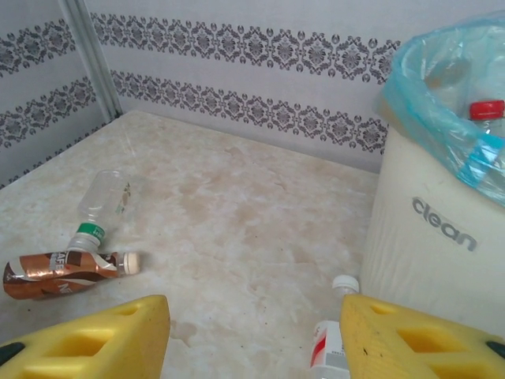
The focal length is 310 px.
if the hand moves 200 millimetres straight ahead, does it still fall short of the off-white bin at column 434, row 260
No
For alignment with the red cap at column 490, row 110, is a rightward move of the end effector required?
Yes
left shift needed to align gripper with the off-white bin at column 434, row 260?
No
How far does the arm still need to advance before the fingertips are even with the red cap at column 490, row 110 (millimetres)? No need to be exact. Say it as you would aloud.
Two hundred fifty-seven millimetres
